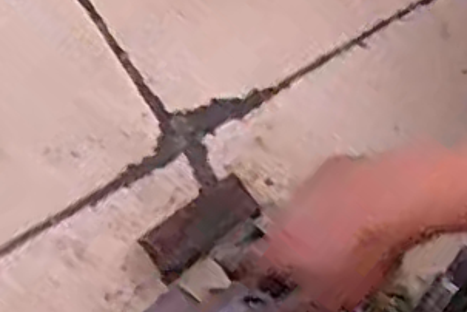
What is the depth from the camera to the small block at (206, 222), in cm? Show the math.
Opposite edges: (152, 262), (247, 189)
True span across the line of sight ≈ 10.4 cm
Span in the image = √((247 - 152)² + (262 - 189)²) = 120 px
Focal length ≈ 880 px
Distance = focal length · true span / span in the image = 880 · 10.4 / 120 = 76.3 cm
